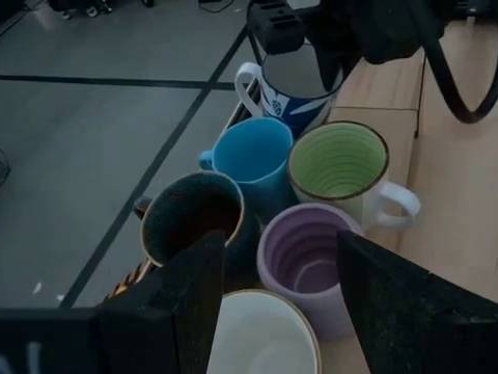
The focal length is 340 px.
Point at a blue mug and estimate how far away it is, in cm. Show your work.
Position in the image: (298, 95)
Edge pixels: (245, 62), (331, 106)
Size in pixels = √((331 - 245)² + (106 - 62)²) = 97 px
Actual size ≈ 10.2 cm
Distance from the camera = focal length × actual size / size in pixels = 340 × 10.2 / 97 = 35.8 cm
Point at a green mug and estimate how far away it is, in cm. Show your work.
Position in the image: (339, 155)
Edge pixels: (293, 145), (419, 201)
Size in pixels = √((419 - 293)² + (201 - 145)²) = 138 px
Actual size ≈ 11.8 cm
Distance from the camera = focal length × actual size / size in pixels = 340 × 11.8 / 138 = 29.1 cm
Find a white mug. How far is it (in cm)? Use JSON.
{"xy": [266, 342], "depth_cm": 22.8}
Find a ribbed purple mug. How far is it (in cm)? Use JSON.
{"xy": [298, 270], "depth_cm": 31.7}
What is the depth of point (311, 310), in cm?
23.3
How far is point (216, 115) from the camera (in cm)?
207.6
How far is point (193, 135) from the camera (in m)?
2.031
